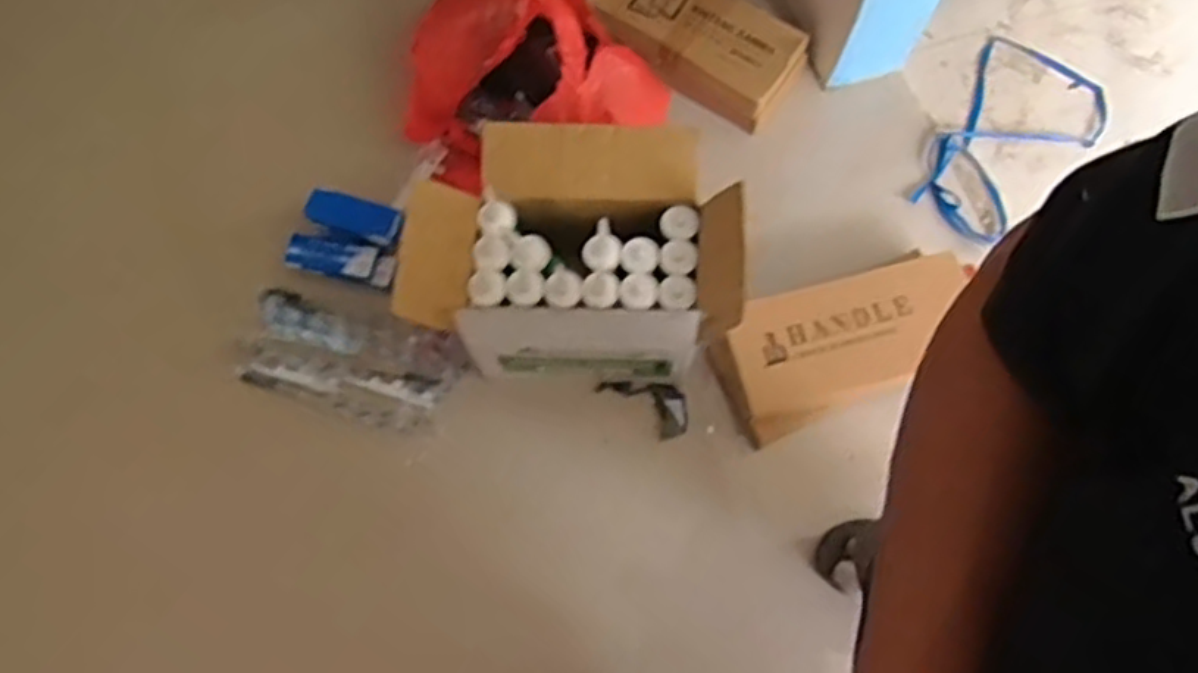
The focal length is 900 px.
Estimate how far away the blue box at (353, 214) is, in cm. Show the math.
Opposite edges: (305, 204), (401, 230)
Physical size ≈ 15.3 cm
Size in pixels = √((401 − 305)² + (230 − 204)²) = 99 px
Depth = focal length × physical size / size in pixels = 900 × 15.3 / 99 = 139.1 cm
